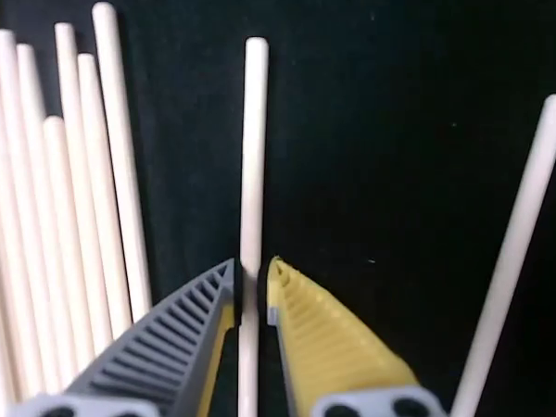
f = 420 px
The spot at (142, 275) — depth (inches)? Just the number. 6.1
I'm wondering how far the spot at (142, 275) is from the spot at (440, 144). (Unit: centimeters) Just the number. 11.1
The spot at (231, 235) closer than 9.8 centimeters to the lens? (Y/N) N
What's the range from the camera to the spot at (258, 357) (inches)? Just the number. 6.3
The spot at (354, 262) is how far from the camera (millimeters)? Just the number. 141
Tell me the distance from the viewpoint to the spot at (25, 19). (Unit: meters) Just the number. 0.135
